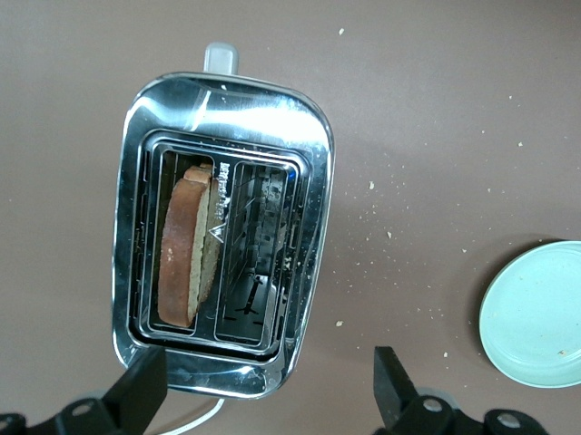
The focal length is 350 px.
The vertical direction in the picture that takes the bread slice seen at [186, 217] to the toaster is up.
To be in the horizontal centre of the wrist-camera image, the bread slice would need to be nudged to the right.
